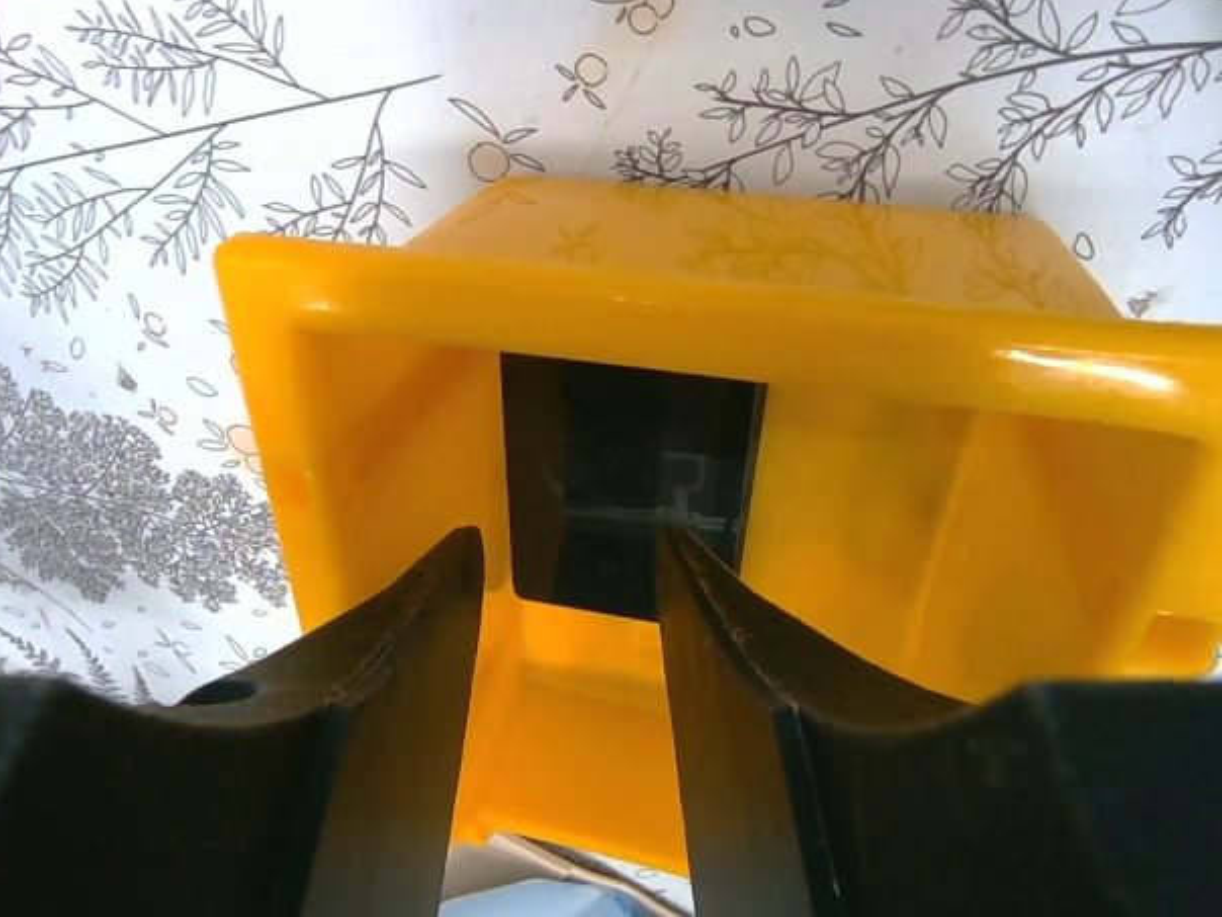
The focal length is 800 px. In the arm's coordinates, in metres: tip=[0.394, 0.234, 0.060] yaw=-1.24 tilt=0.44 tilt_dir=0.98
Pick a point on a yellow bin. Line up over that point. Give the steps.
Yellow bin: pixel (986, 492)
Spot straight below the gripper: (604, 468)
Error right in the image: about 0.075 m
Error up in the image: about 0.008 m, after correcting for the viewing angle (in raw pixels, the point is below the landing spot)
Image right, in the arm's axes = (cos(yaw), sin(yaw)) = (cos(-1.24), sin(-1.24)) = (0.325, -0.946)
Image up, in the arm's axes = (-sin(yaw), cos(yaw)) = (0.946, 0.325)
Move = error right * image right + error up * image up = 0.075 * (0.325, -0.946) + 0.008 * (0.946, 0.325) = (0.032, -0.068) m
Target = tip + move = (0.394, 0.234) + (0.032, -0.068) = (0.426, 0.166) m
Distance to move = sqrt(0.032^2 + (-0.068)^2) = 0.075 m
Already lined up (within 0.02 m)? 0.075 >= 0.02, so no
